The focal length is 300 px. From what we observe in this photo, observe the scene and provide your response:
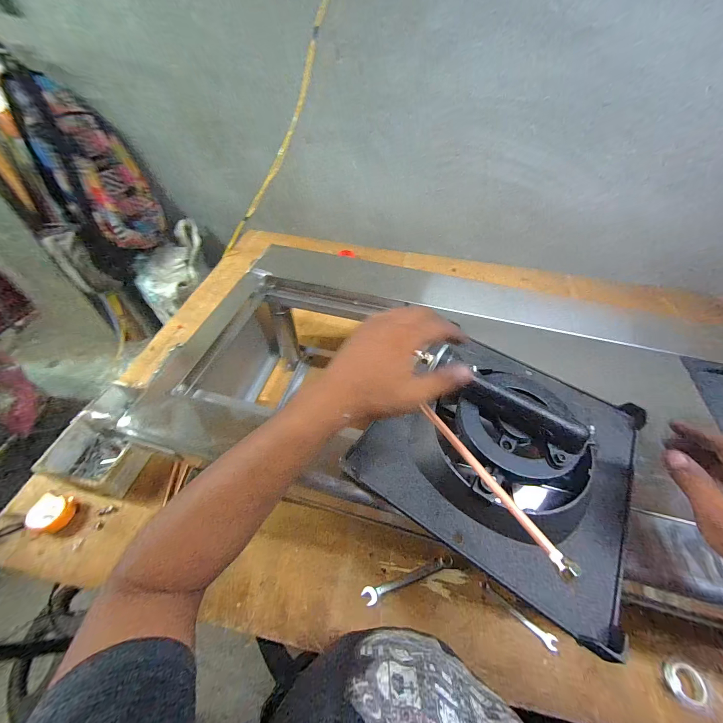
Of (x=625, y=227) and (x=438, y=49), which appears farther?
(x=625, y=227)

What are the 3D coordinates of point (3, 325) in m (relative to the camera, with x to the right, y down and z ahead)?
(-1.709, -0.172, 1.454)

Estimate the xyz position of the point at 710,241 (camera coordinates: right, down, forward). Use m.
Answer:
(1.160, -0.400, 1.012)

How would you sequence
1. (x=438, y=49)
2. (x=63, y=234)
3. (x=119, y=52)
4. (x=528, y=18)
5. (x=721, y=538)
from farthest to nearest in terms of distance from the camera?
1. (x=63, y=234)
2. (x=119, y=52)
3. (x=438, y=49)
4. (x=528, y=18)
5. (x=721, y=538)

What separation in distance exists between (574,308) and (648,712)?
2.682ft

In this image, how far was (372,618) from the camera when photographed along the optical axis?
514 mm

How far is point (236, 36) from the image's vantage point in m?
0.85

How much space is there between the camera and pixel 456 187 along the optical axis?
1.03 meters

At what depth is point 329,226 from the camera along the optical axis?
1.17 metres

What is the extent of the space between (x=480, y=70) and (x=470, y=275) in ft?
1.83

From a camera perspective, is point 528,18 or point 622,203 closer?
point 528,18

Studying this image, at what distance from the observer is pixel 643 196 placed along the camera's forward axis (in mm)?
914

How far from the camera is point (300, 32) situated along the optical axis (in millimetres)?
825

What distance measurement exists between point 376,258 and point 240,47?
2.307 ft

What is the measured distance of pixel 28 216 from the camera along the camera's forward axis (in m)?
1.19

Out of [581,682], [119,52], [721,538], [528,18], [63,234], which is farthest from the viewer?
[63,234]

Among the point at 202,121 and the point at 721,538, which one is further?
the point at 202,121

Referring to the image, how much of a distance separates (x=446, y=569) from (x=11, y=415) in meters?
1.51

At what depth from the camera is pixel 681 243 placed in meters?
1.05

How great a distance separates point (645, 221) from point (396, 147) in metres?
0.83

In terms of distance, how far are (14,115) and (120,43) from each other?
0.38 meters

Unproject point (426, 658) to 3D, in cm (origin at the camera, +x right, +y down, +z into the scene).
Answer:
(6.8, 30.6, 31.5)

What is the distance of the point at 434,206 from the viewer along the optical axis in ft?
3.56
